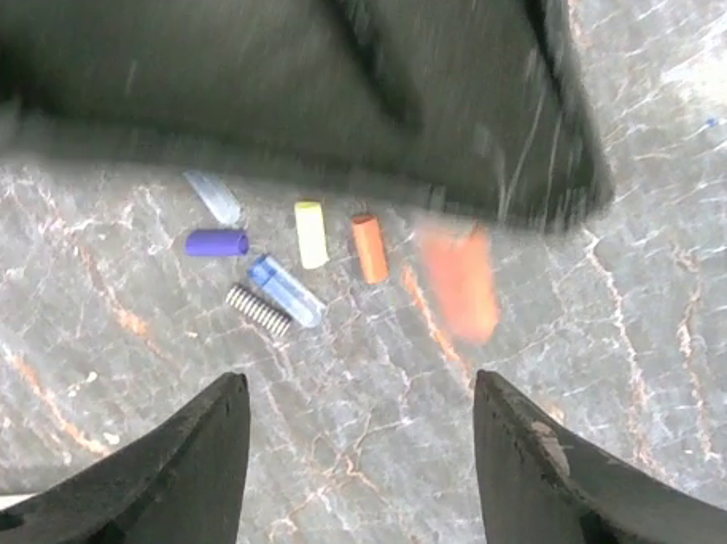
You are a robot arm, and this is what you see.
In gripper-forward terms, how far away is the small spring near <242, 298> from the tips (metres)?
Along where the gripper points, the separation between its tips and the small spring near <242, 298> is 0.148 m.
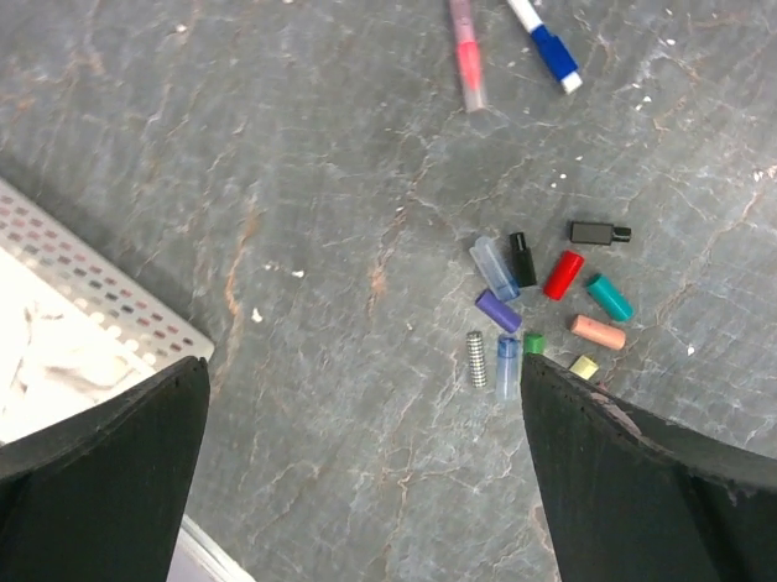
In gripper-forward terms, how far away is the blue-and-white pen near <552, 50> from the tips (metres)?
Along where the gripper points, the separation between its tips and the blue-and-white pen near <552, 50> is 0.218 m.
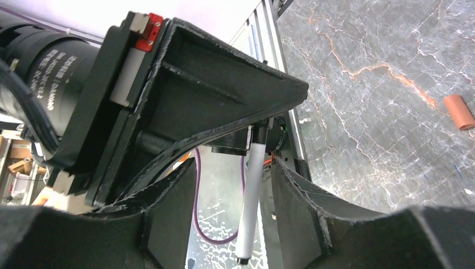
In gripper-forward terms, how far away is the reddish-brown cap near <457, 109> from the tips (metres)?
Along where the gripper points, the separation between its tips and the reddish-brown cap near <457, 109> is 0.070 m.
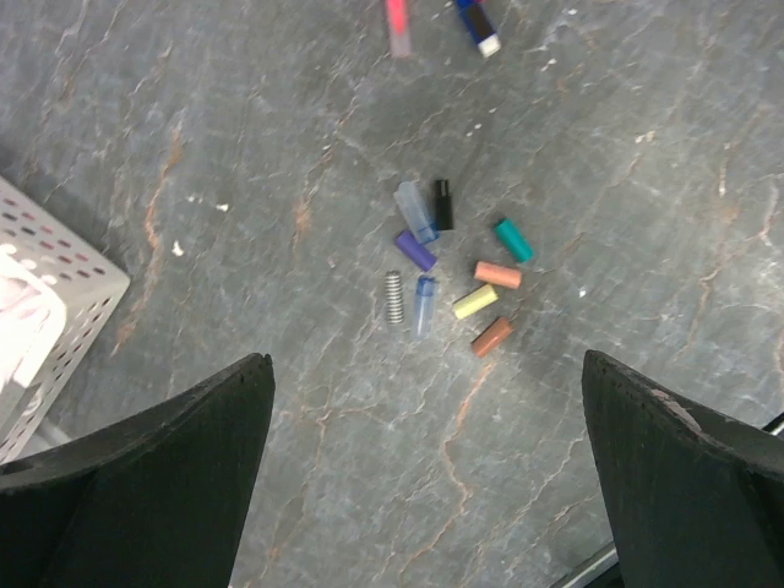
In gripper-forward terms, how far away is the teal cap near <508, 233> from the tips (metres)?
Along where the gripper points, the separation between its tips and the teal cap near <508, 233> is 0.173 m.
